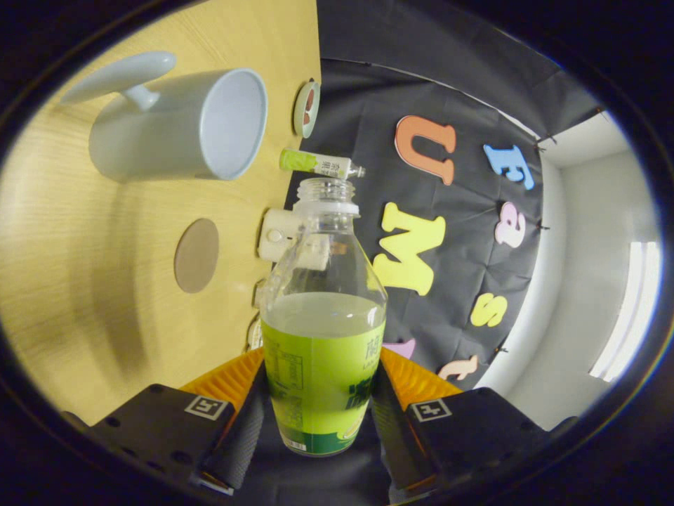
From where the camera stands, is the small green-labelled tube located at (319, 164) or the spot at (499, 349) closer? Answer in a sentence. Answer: For the small green-labelled tube located at (319, 164) versus the spot at (499, 349), closer to the camera is the small green-labelled tube located at (319, 164).
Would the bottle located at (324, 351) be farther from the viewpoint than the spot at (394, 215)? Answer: no
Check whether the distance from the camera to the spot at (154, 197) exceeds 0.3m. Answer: no
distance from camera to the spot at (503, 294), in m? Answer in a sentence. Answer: Looking through the camera, the spot at (503, 294) is about 0.968m away.
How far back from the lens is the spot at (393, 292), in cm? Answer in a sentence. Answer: The spot at (393, 292) has a depth from the camera of 86.8cm.
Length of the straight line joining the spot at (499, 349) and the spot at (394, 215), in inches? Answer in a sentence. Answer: The real-world distance between the spot at (499, 349) and the spot at (394, 215) is approximately 50.0in.
